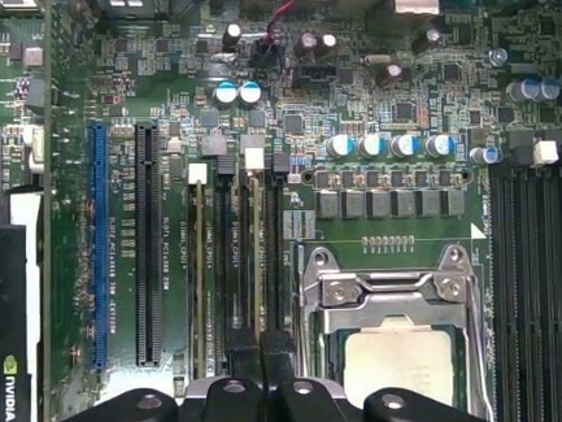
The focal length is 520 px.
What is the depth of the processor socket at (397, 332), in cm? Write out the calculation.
Actual span ≈ 7.3 cm
Opposite edges: (299, 333), (482, 332)
Span in the image = √((482 - 299)² + (333 - 332)²) = 183 px
Distance = focal length · actual span / span in the image = 520 · 7.3 / 183 = 20.7 cm
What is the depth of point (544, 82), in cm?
20.8
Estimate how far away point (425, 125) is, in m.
0.210
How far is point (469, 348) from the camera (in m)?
0.205
